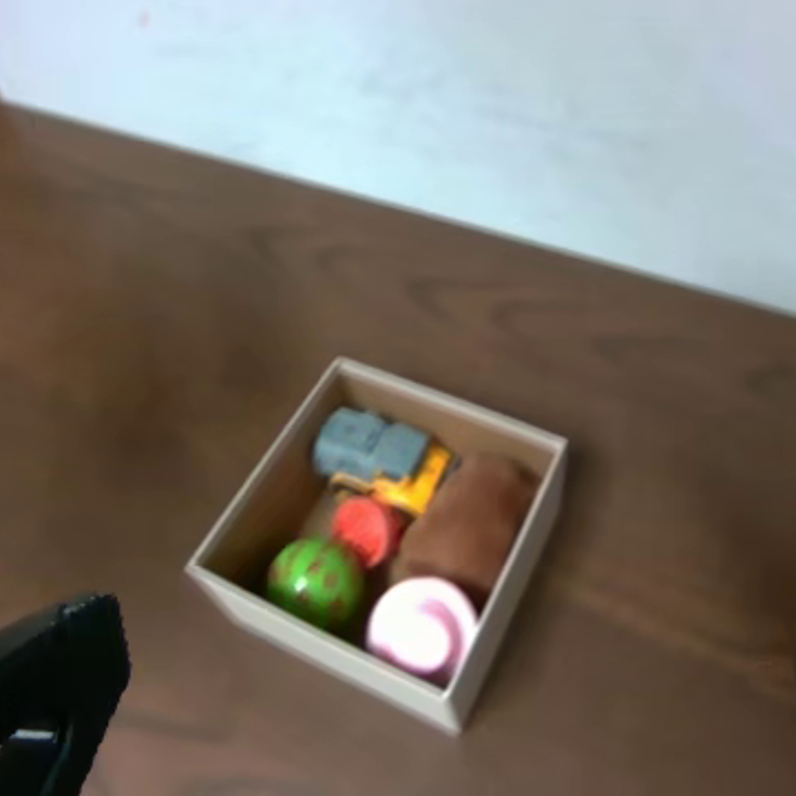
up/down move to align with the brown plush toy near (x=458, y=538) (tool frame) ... 211 mm down
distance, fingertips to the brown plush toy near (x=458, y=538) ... 383 mm
